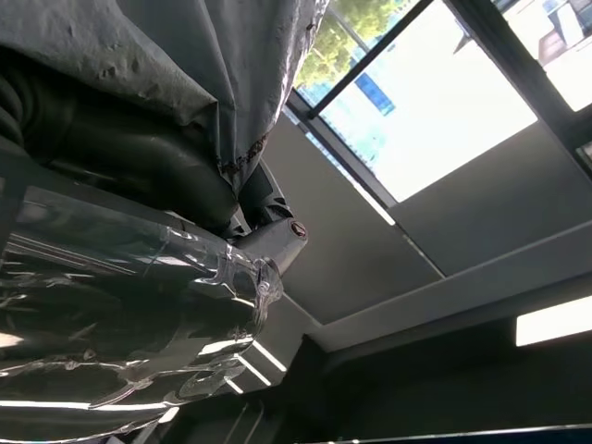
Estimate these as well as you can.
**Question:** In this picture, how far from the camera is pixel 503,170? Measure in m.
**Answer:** 2.32m

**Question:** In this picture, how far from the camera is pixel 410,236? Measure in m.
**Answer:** 2.75m

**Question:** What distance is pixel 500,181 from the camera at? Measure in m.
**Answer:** 2.35m

